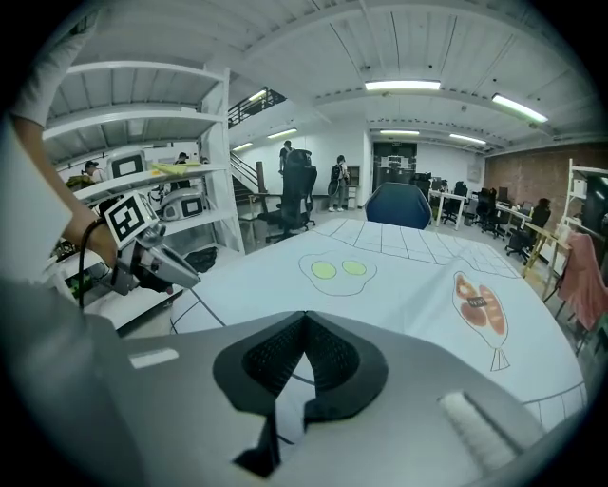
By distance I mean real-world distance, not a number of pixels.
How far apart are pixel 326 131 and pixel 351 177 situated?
5.303 feet

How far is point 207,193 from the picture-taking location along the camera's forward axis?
1.416 meters

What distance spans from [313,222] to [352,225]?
7.362 ft

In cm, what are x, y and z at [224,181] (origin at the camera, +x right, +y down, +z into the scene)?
(-93.3, -69.8, 143.4)

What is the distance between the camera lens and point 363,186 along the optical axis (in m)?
3.996

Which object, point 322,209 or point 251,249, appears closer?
point 251,249

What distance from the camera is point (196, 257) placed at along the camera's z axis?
1.110m

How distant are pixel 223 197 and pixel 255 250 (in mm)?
753

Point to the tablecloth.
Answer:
(400,277)

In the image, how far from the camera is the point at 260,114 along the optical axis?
3.187m

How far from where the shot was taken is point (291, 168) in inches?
50.42

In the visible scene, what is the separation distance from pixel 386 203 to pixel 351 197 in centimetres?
325.4

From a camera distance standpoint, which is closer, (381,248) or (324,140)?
(381,248)

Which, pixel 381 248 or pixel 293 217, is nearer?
pixel 381 248

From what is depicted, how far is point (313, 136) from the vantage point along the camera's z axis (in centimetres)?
387.3

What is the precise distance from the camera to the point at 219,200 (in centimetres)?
143.5

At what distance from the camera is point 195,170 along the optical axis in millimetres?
826

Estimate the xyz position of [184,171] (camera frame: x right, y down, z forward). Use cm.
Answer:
(-83.5, -48.5, 74.8)
